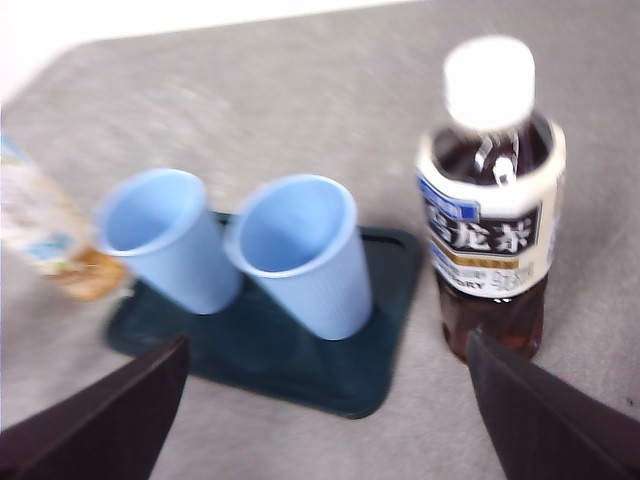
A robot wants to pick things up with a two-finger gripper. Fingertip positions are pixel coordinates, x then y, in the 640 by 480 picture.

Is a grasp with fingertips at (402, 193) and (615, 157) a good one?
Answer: No

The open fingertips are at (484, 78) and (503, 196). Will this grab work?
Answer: Yes

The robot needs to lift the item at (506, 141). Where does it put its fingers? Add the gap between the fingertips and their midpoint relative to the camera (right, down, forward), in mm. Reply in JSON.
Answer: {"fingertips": [[398, 154], [595, 118]], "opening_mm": 77, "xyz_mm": [67, -41, 185]}

